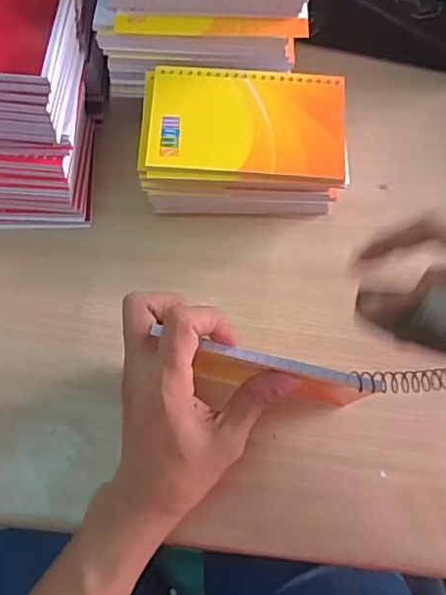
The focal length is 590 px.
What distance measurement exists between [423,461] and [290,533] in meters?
0.10

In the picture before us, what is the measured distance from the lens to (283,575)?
0.52 meters

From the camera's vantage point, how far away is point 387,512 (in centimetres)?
38.6

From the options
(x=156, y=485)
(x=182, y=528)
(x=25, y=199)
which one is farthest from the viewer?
(x=25, y=199)

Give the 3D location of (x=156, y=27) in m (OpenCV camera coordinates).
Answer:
(-0.046, -0.185, 0.390)

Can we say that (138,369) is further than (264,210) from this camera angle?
No

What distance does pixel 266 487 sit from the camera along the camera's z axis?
382 mm

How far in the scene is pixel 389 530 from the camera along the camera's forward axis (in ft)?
1.26

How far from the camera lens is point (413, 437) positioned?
0.40m

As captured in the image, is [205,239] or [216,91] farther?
[205,239]

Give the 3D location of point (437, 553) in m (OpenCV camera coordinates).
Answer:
(0.131, 0.156, 0.382)

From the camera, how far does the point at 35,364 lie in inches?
15.48

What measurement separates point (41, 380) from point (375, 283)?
0.734 feet

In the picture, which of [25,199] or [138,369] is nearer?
[138,369]

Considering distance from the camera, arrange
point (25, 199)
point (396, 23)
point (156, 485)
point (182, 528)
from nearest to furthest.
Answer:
point (156, 485), point (182, 528), point (25, 199), point (396, 23)

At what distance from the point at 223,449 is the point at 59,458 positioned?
0.12 metres

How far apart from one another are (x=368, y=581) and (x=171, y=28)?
46.9 cm

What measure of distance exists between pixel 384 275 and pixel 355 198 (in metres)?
0.14

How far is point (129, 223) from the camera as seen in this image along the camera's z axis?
440 millimetres

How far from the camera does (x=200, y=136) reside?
0.39m

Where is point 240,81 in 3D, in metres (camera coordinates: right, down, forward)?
(0.011, -0.149, 0.399)

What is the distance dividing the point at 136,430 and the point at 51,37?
0.781 feet

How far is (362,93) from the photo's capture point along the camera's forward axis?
0.50m
